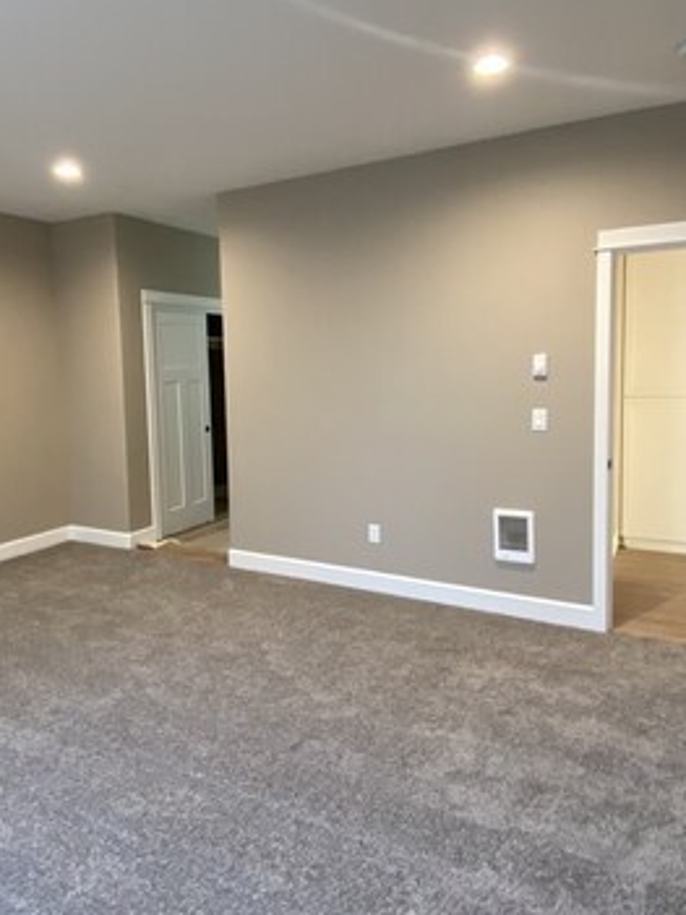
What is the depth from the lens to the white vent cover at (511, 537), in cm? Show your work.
Opposite edges: (514, 509), (514, 564)
True size across the line of sight: about 31.3 cm
Size in the image = 564 - 509 = 55 px
Focal length: about 690 px
Depth = focal length * true size / size in the image = 690 * 31.3 / 55 = 392.7 cm
